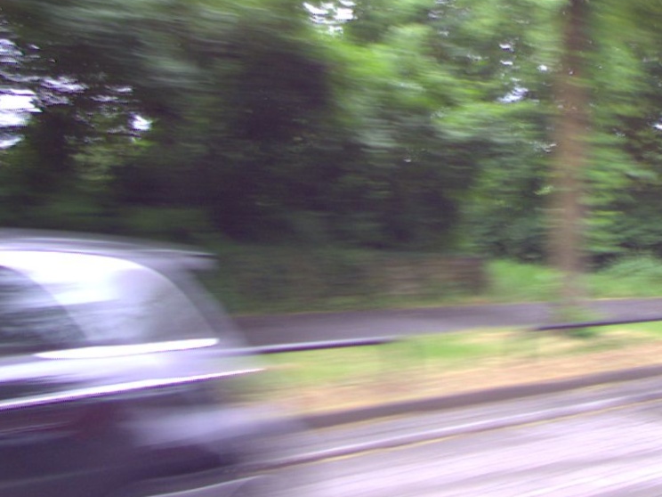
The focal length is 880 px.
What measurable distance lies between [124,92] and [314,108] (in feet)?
10.3

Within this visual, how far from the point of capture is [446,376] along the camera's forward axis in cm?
793

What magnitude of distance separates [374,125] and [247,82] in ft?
10.2

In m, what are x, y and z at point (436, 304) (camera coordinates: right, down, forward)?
(1.77, 0.90, 14.73)

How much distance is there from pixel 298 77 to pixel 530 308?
17.2ft

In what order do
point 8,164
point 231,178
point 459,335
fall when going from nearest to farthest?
point 459,335 < point 8,164 < point 231,178

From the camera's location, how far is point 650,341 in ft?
32.8

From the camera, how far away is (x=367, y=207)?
54.9ft

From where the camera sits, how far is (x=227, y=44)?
38.8ft

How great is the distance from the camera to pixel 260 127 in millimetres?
13450

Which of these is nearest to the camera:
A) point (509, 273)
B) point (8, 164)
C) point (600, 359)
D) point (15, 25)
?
point (600, 359)

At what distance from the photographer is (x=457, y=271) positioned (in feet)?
52.5

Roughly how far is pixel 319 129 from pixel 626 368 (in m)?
6.16

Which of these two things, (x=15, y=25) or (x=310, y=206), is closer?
(x=15, y=25)

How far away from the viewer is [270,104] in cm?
1373

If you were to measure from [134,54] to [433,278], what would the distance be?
21.8ft

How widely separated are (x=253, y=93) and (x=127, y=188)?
3683mm

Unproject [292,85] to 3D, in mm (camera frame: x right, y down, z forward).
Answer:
(-585, -2411, 13615)

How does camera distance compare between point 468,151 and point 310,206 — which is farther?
point 468,151

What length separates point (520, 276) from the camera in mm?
17912

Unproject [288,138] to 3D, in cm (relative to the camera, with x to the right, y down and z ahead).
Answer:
(-66, -170, 1418)

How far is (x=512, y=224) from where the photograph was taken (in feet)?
76.1

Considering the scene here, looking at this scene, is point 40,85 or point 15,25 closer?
point 15,25
